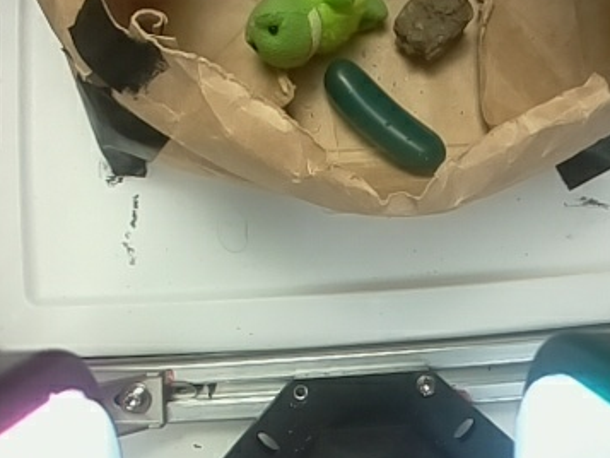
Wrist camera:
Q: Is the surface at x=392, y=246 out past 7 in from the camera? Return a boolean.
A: true
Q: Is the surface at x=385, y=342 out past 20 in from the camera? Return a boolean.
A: false
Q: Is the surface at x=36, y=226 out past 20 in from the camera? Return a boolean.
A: false
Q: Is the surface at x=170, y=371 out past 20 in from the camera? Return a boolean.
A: false
